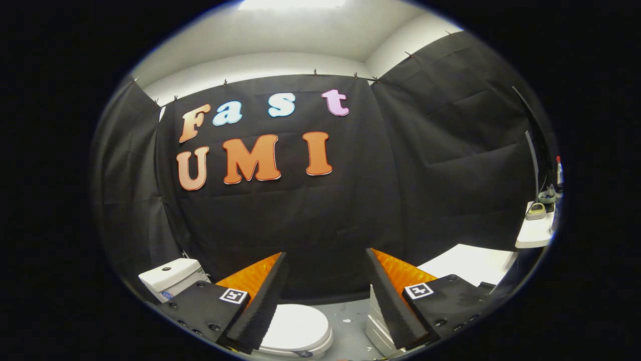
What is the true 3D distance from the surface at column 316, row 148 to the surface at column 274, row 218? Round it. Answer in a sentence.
Between the surface at column 316, row 148 and the surface at column 274, row 218, the distance is 60 centimeters.

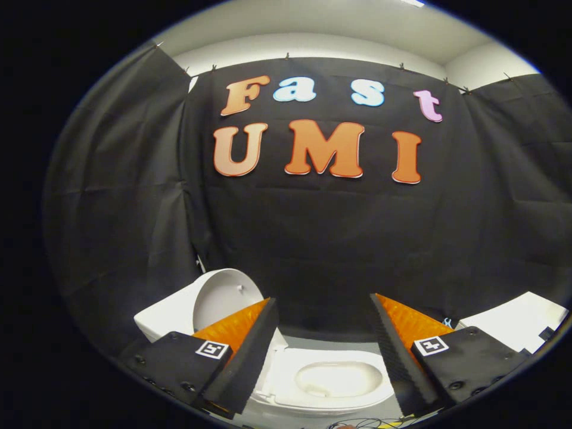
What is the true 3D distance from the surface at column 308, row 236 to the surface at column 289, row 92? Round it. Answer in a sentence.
Between the surface at column 308, row 236 and the surface at column 289, row 92, the distance is 98 centimeters.

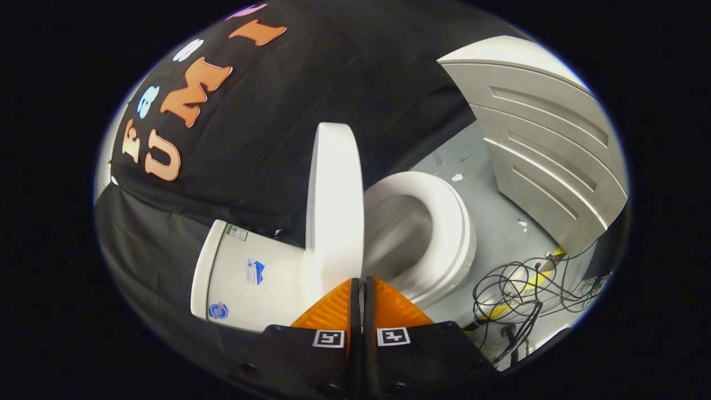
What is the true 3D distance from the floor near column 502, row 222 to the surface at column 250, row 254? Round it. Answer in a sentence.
Between the floor near column 502, row 222 and the surface at column 250, row 254, the distance is 87 centimeters.

